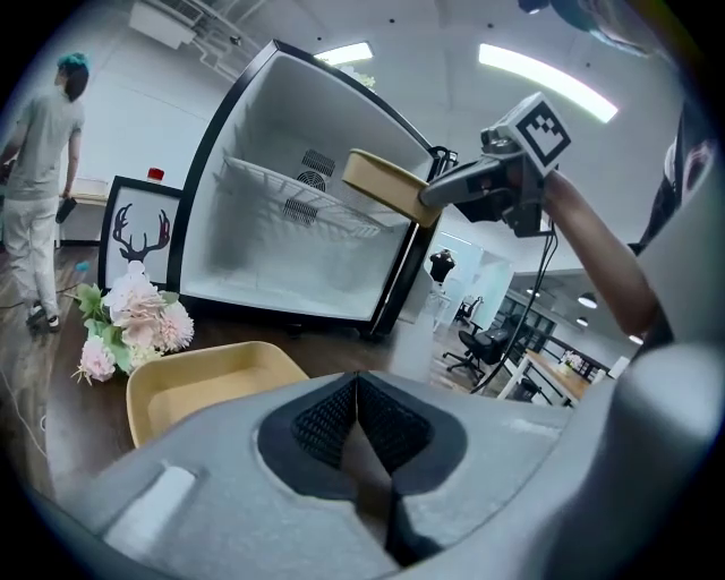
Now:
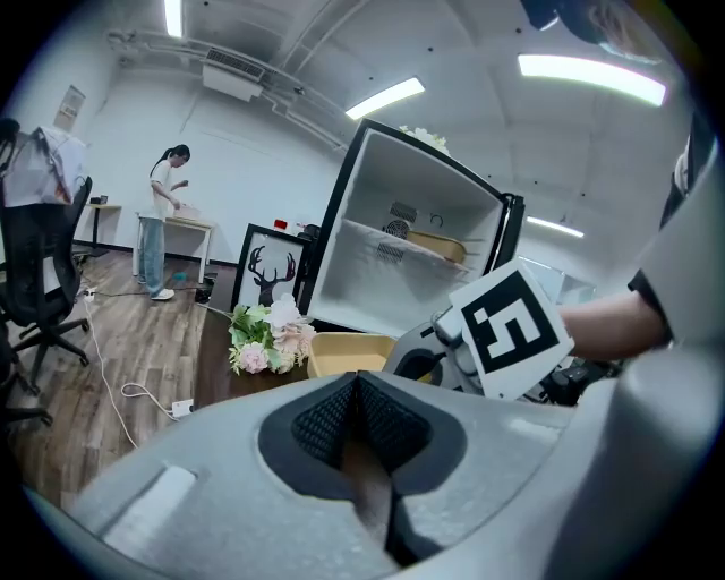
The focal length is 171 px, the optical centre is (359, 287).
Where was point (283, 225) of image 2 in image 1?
[159, 175]
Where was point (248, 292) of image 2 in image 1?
[115, 269]
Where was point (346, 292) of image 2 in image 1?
[245, 261]
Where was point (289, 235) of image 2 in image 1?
[163, 186]
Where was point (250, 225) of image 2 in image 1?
[117, 178]
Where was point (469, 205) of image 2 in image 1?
[396, 157]
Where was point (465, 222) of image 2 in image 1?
hidden
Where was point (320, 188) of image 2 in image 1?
hidden
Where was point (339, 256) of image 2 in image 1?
[235, 215]
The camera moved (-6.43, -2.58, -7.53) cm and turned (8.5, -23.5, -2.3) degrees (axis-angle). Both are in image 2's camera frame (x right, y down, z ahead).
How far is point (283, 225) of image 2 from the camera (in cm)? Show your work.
Same point in image 1: (159, 175)
Lens distortion: too large to triangulate
Depth by eye ≈ 39.1 cm
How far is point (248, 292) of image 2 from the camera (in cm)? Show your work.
Same point in image 1: (115, 269)
Lens distortion: too large to triangulate
Depth by eye ≈ 35.5 cm
